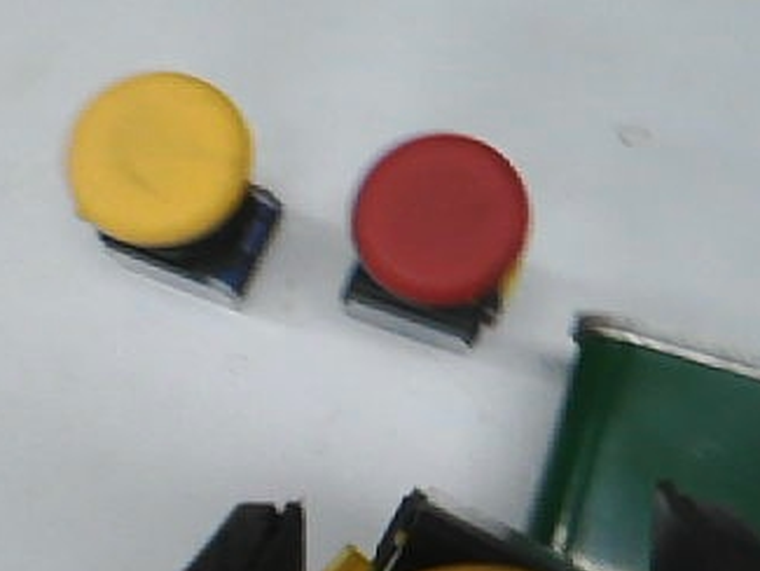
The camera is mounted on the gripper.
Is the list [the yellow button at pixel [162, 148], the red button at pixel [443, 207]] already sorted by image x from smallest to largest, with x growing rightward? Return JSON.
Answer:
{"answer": "yes"}
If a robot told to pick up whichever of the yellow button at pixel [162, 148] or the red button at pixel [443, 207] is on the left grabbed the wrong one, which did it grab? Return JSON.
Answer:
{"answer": "the red button"}
